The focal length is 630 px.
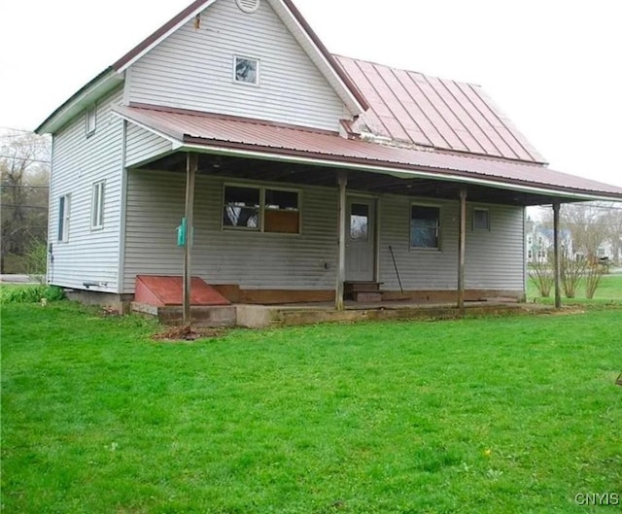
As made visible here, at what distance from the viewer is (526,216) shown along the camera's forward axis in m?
18.9

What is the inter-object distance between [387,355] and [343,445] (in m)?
3.41

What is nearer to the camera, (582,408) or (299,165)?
(582,408)

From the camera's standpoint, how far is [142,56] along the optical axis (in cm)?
1268

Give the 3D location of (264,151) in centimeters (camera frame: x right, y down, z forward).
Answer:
(-74, -170, 1013)

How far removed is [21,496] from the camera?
3615 mm

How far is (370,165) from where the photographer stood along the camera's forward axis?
11.4 metres

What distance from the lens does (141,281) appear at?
483 inches

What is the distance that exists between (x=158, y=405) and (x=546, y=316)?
33.4 ft

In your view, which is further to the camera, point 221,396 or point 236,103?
point 236,103

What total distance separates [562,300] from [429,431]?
52.6ft

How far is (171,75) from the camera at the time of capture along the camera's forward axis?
1310 cm

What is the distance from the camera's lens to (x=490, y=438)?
449 cm

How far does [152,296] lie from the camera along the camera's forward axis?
11609 mm

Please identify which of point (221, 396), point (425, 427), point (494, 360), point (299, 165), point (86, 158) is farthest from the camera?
point (86, 158)

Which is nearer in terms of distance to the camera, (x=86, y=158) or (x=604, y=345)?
(x=604, y=345)

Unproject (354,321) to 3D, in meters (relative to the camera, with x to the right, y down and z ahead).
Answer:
(0.80, 1.19, 11.73)

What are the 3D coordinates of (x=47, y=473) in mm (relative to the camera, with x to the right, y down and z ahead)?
(-1646, 1352, 3941)

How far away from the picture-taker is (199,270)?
13273mm

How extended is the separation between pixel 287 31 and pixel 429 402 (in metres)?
11.1

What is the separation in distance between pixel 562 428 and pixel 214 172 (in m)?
9.89

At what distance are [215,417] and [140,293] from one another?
7554 mm

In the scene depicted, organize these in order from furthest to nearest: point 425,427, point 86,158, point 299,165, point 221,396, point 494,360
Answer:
1. point 86,158
2. point 299,165
3. point 494,360
4. point 221,396
5. point 425,427
